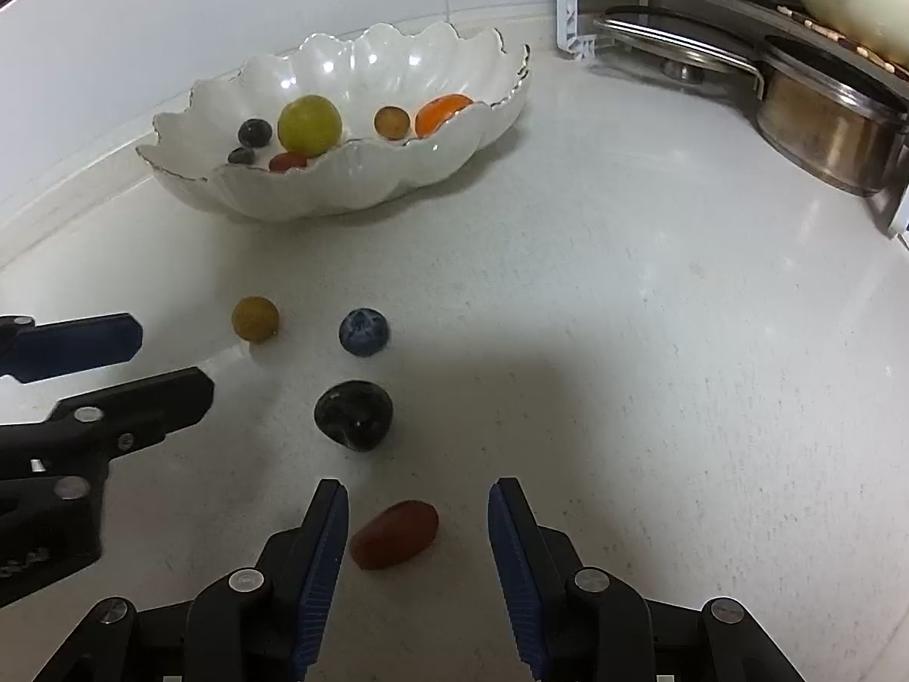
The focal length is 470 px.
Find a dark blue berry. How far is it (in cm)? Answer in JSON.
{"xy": [363, 331], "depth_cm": 20.4}
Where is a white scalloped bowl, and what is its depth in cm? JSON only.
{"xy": [380, 69], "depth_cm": 36.8}
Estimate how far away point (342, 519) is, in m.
0.11
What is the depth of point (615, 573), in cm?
14.1
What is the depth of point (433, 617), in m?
0.14
